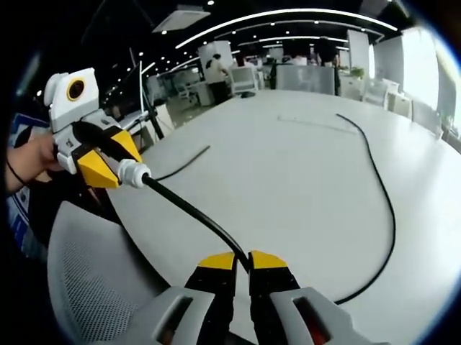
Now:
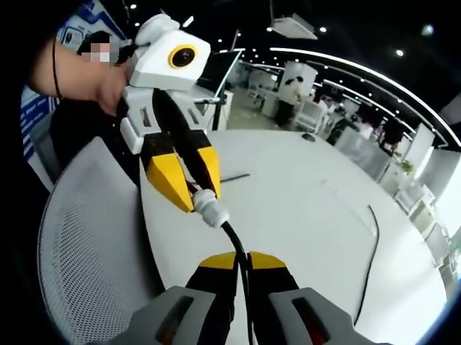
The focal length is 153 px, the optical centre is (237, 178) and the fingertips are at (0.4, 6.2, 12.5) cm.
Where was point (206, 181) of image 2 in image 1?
[124, 155]
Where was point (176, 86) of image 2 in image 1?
[85, 112]
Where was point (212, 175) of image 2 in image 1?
[128, 148]
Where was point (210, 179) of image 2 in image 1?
[127, 151]
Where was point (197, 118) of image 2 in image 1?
[109, 121]
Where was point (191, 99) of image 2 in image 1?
[101, 112]
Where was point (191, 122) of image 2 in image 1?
[104, 125]
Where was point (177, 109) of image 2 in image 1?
[91, 124]
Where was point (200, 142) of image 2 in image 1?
[113, 133]
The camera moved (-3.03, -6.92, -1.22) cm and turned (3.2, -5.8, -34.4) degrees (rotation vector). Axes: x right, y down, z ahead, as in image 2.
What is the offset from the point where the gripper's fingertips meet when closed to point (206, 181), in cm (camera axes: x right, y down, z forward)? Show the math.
In image 1: (124, 155)
Lens distortion: too large to triangulate
Depth ≈ 13.2 cm
Right of the camera = (x − centre x) × depth / focal length = (206 − 237) × 13.2 / 153 = -2.7 cm
Down from the camera = (y − centre y) × depth / focal length = (181 − 178) × 13.2 / 153 = 0.3 cm
From the fingertips = (right, down, depth) − fingertips = (-2.7, 0.3, 13.2) − (0.4, 6.2, 12.5) = (-3.1, -5.9, 0.7) cm
Between the fingers? no
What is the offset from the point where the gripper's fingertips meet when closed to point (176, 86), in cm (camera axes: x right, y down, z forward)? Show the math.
In image 1: (85, 112)
Lens distortion: too large to triangulate
Depth ≈ 14.3 cm
Right of the camera ≈ -7.1 cm
Down from the camera ≈ -10.8 cm
From the fingertips = (right, down, depth) − fingertips = (-7.1, -10.8, 14.3) − (0.4, 6.2, 12.5) = (-7.5, -17.0, 1.8) cm
Between the fingers? no
